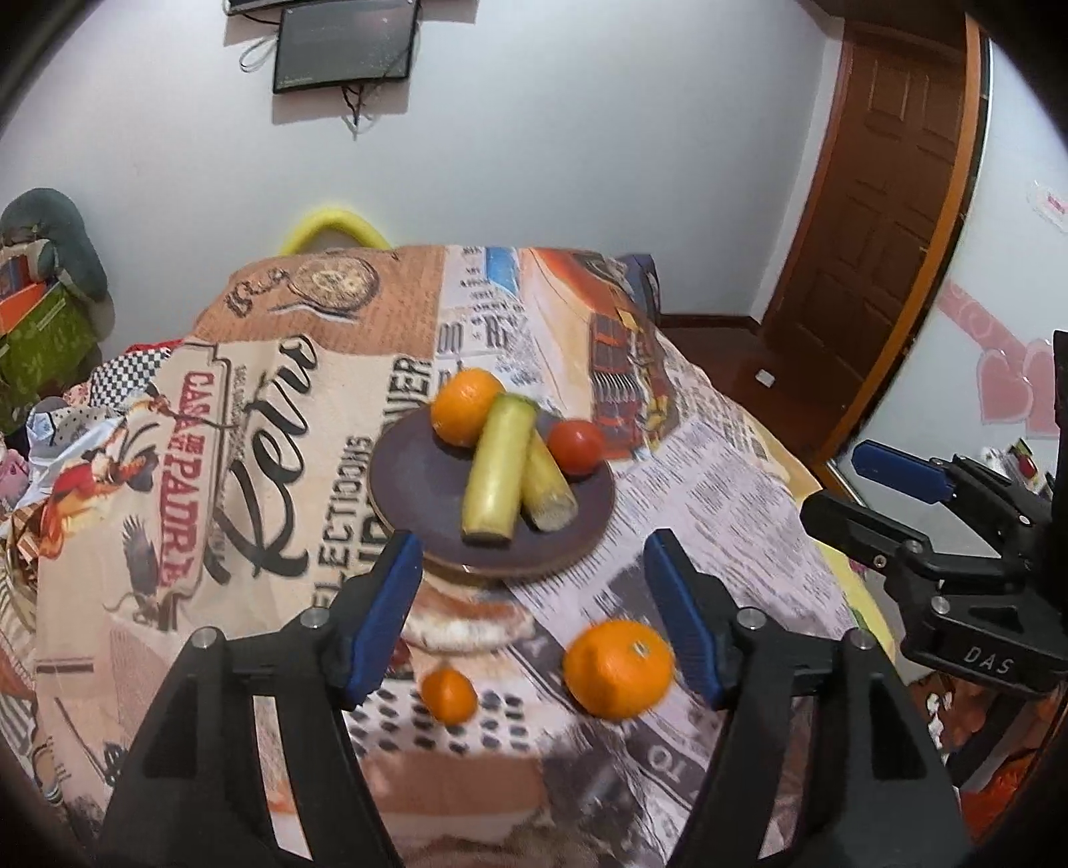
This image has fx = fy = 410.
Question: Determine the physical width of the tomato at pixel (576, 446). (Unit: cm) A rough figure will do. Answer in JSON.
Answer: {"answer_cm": 5}

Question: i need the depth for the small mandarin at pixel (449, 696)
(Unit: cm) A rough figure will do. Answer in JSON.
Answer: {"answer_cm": 18}

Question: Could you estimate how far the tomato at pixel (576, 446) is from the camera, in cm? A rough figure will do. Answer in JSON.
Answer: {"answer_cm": 32}

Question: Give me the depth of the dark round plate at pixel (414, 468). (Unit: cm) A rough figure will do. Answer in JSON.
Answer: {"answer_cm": 32}

